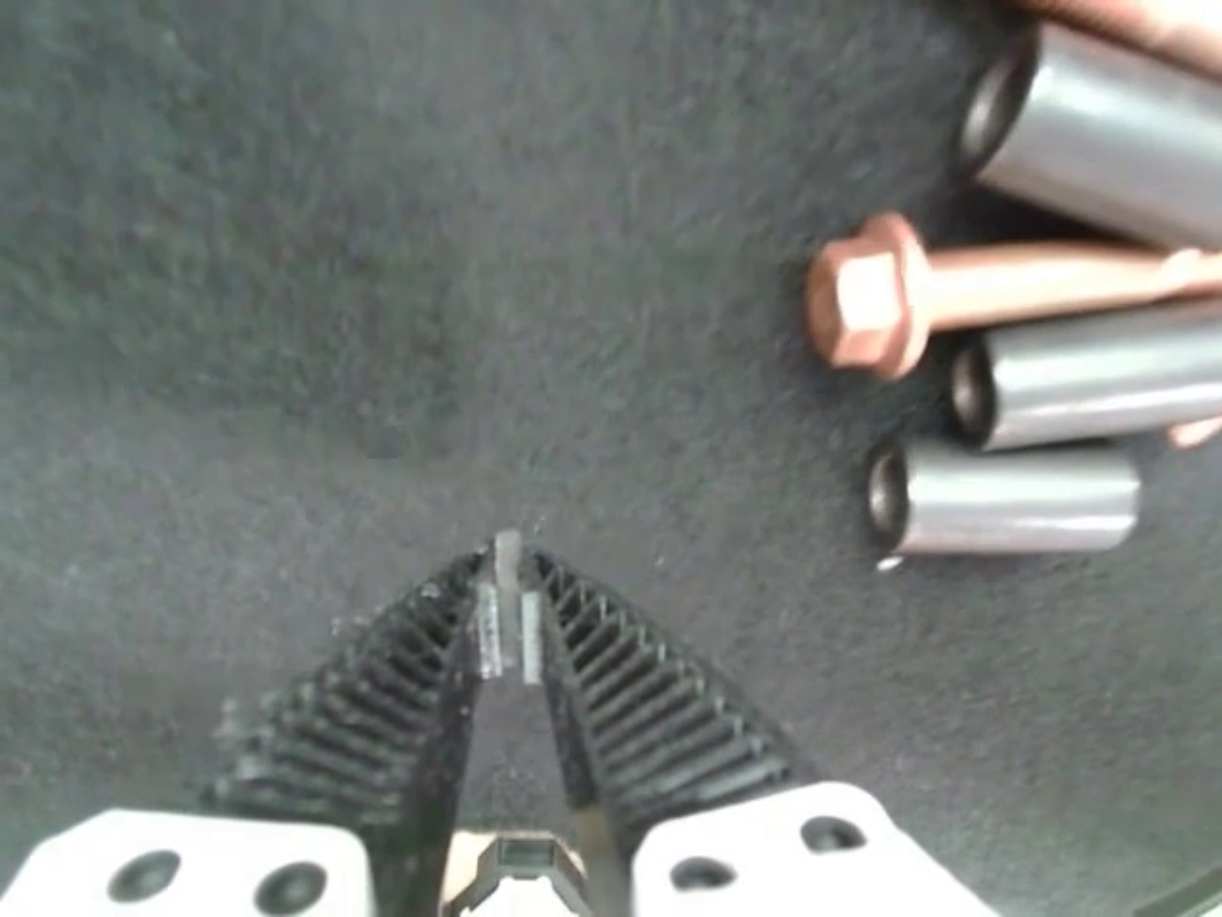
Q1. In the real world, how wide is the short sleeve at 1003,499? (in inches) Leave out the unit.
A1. 0.6

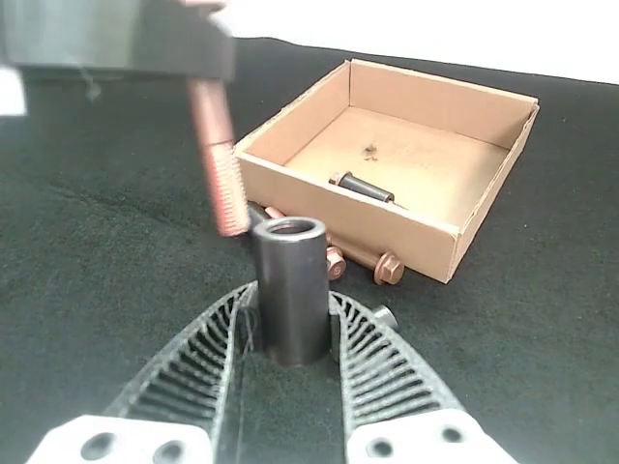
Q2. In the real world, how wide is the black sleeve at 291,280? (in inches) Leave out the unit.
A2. 0.7

